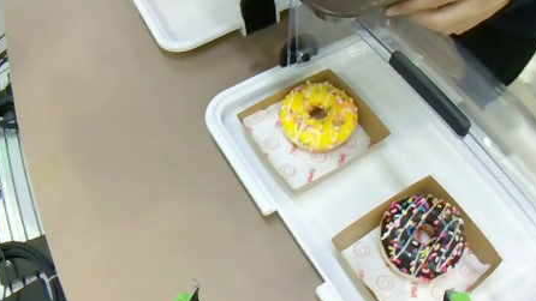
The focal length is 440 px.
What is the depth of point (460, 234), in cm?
44.5
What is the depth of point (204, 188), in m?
0.512
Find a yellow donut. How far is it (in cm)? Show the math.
Position in the image: (319, 115)
Opposite edges: (280, 117), (357, 117)
Span in the image = 357 - 280 = 77 px
Real span ≈ 9.4 cm
Depth = focal length * real span / span in the image = 440 * 9.4 / 77 = 53.7 cm
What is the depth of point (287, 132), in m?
0.521
